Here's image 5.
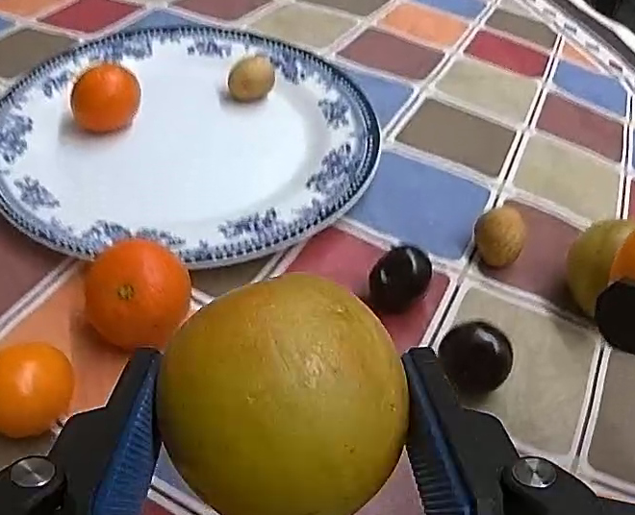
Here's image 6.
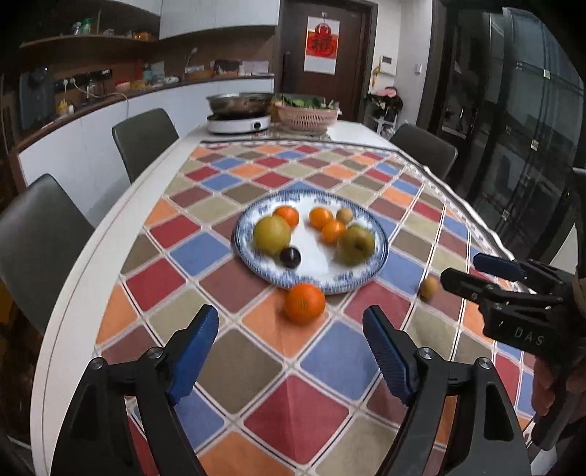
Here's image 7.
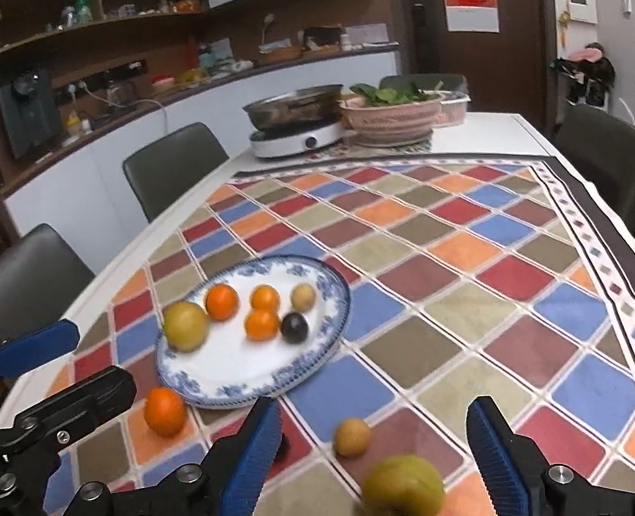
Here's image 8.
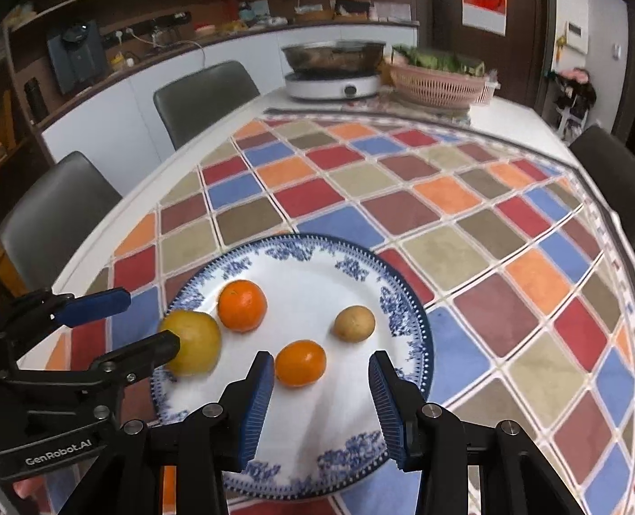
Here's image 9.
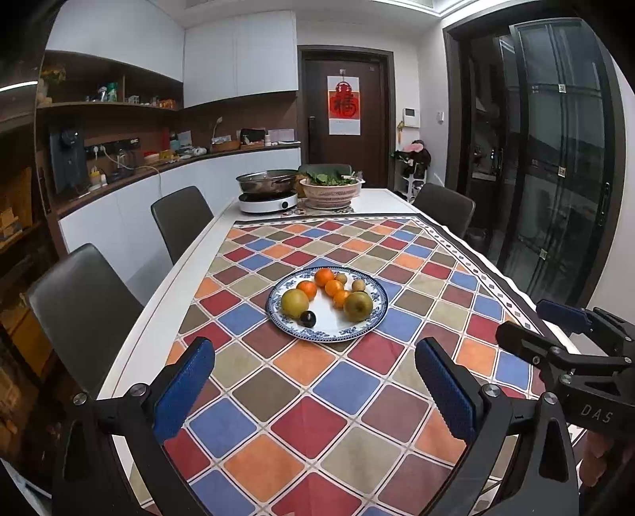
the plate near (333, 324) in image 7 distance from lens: 13 inches.
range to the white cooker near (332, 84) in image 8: 21 inches.
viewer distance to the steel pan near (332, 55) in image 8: 19 inches.
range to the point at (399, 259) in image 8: 10 inches.
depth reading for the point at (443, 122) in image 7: 36 inches.
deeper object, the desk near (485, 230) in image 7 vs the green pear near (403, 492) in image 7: The desk.
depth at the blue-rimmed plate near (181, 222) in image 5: 10 inches.
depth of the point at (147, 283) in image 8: 10 inches.
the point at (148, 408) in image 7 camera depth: 10 inches.
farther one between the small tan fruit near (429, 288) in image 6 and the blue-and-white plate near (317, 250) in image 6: The blue-and-white plate.
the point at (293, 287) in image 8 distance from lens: 9 inches.
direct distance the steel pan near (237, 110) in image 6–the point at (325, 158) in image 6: 15 inches.
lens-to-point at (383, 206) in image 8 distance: 12 inches.
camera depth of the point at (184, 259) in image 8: 11 inches.
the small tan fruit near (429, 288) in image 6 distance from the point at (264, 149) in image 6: 22 inches.
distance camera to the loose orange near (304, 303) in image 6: 8 inches.
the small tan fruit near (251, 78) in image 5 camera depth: 13 inches.
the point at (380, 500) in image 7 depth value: 6 inches.
